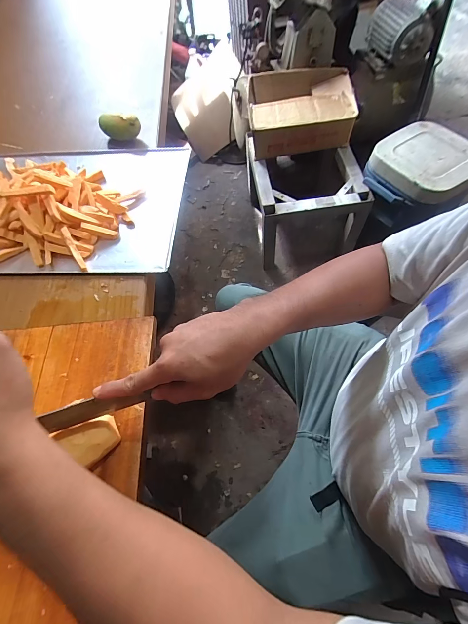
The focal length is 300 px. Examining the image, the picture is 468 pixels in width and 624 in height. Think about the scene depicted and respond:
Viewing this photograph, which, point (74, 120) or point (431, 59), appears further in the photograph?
point (431, 59)

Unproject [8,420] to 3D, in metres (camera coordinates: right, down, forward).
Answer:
(-0.151, 0.072, 0.203)

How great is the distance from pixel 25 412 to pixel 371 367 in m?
0.378

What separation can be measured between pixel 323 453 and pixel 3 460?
49.2cm

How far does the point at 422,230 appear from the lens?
0.355 meters

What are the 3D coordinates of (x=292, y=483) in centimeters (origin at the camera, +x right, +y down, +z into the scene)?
(10.3, 30.5, 54.2)

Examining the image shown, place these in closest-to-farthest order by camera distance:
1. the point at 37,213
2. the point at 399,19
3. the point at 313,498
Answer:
the point at 313,498 < the point at 37,213 < the point at 399,19

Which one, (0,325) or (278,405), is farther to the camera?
(278,405)

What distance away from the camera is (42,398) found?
39.3 centimetres

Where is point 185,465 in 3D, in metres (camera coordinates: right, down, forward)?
(-0.171, 0.539, 1.071)

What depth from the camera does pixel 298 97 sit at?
1216 millimetres

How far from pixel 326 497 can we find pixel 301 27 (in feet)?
5.770

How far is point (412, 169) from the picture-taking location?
1.065 m

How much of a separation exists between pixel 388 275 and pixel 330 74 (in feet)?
4.398

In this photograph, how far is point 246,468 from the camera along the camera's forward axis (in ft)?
3.472

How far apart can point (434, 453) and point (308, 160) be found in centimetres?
182.7

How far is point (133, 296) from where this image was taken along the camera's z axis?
1.589 ft

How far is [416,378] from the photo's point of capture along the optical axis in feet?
0.964

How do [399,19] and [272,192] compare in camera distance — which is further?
[399,19]

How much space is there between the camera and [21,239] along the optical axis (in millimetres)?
545

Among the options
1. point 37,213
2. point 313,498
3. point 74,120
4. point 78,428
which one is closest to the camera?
point 78,428

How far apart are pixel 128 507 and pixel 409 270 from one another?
14.56 inches

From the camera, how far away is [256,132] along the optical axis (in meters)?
1.183
